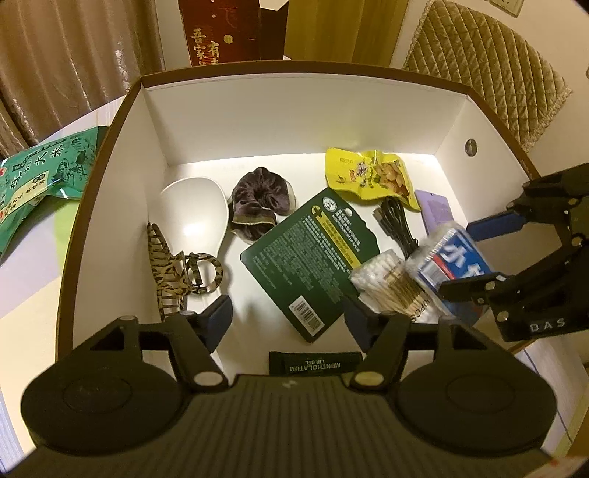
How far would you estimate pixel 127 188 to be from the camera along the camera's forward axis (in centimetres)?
17.4

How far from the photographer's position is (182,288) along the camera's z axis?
0.625 ft

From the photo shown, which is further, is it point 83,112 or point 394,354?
point 83,112

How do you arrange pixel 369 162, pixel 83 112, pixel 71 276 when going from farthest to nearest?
pixel 83 112 > pixel 369 162 > pixel 71 276

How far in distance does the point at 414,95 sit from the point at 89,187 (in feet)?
0.957

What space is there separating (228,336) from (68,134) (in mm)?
402

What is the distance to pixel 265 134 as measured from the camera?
0.880 feet

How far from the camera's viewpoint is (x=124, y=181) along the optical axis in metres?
0.170

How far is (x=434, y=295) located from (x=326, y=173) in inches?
6.39

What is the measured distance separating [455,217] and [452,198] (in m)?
0.027

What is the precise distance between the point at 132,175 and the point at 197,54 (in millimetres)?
202

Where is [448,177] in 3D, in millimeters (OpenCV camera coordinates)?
(202, -73, 302)

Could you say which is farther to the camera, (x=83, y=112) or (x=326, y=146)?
(x=83, y=112)

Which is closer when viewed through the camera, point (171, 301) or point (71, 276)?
point (71, 276)

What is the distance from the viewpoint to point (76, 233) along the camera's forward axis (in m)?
0.111

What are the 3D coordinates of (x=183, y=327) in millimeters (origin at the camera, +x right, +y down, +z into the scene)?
(-37, 32, 87)

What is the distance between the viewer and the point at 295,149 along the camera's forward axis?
0.960 ft

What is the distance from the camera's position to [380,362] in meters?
0.066

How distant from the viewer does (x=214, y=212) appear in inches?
8.78

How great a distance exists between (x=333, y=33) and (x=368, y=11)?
0.130 metres

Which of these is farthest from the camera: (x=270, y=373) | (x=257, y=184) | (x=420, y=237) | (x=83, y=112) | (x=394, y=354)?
(x=83, y=112)

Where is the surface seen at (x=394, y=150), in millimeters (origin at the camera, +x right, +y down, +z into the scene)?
(129, -105, 311)

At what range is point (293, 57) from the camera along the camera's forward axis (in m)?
0.516
